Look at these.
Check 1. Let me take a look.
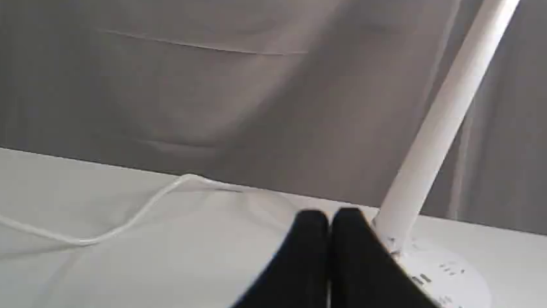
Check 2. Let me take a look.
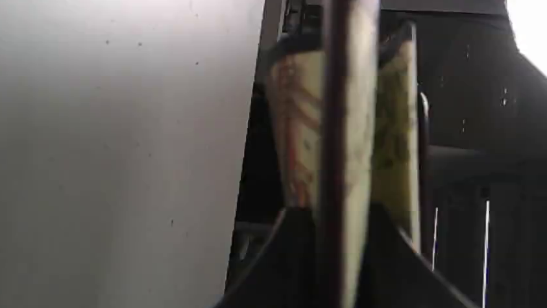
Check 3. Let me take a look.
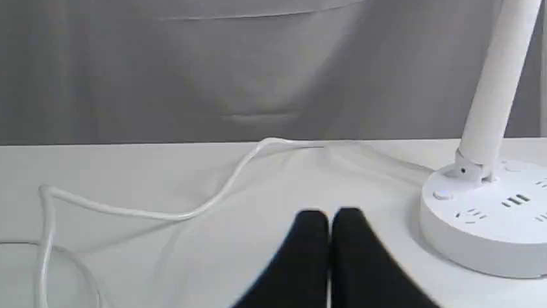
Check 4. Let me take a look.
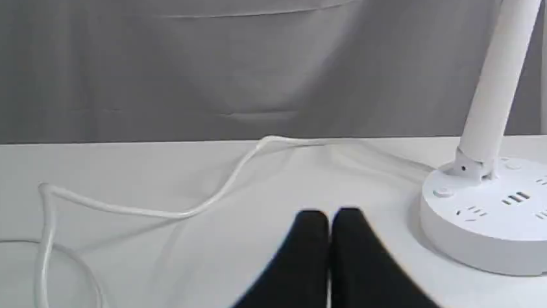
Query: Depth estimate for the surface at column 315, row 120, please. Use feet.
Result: 5.0 ft.
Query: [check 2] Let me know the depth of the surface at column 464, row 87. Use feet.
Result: 14.8 ft.
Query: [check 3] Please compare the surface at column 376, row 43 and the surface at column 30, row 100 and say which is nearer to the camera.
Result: The surface at column 376, row 43.
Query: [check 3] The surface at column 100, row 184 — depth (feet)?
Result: 2.1 ft.
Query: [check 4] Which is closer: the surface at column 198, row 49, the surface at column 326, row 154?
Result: The surface at column 326, row 154.
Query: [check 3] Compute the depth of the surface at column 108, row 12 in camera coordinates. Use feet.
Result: 5.0 ft.
